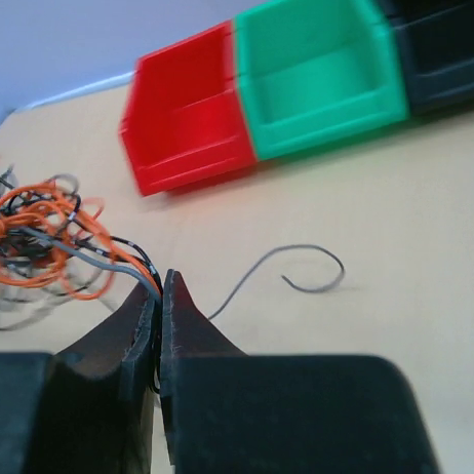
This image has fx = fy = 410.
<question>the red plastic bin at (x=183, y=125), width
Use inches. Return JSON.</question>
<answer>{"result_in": 4.6}</answer>
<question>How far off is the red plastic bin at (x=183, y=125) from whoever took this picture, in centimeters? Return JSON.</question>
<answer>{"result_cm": 48.8}</answer>
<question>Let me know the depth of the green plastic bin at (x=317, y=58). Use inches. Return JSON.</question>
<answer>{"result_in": 17.7}</answer>
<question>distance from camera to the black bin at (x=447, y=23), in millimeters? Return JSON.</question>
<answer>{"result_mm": 394}</answer>
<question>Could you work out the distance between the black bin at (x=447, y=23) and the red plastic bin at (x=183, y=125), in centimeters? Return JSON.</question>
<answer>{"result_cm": 28.6}</answer>
